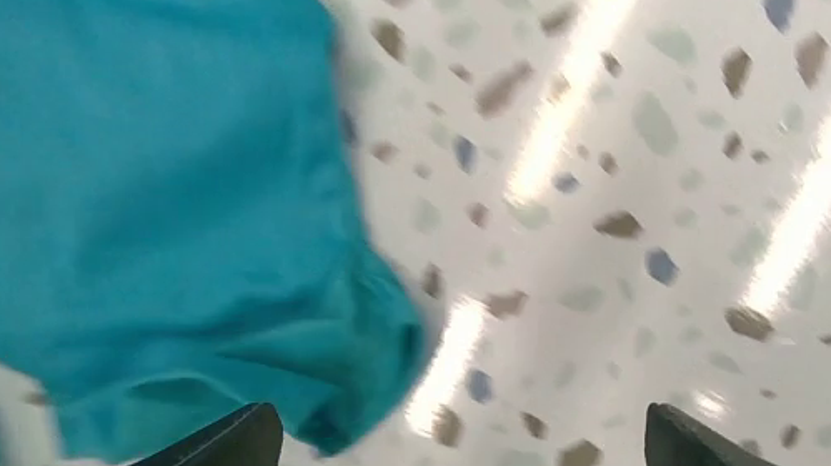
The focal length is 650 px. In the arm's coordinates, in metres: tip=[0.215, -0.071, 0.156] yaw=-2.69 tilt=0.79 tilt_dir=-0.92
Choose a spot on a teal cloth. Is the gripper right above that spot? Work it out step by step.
Teal cloth: at (164, 258)
Going straight down, the gripper lands at: (538, 338)
Gap right in the image ≈ -0.188 m
Gap up in the image ≈ 0.036 m
Image right, in the arm's axes = (cos(yaw), sin(yaw)) = (cos(-2.69), sin(-2.69)) = (-0.900, -0.436)
Image up, in the arm's axes = (-sin(yaw), cos(yaw)) = (0.436, -0.900)
Move = gap right × image right + gap up × image up = -0.188 × (-0.900, -0.436) + 0.036 × (0.436, -0.900) = (0.185, 0.050) m
Goal = tip + move = (0.215, -0.071) + (0.185, 0.050) = (0.400, -0.021) m
Length of the move = √(0.185² + 0.050²) = 0.192 m
Lined up (within 0.02 m)? 0.192 ≥ 0.02, so no
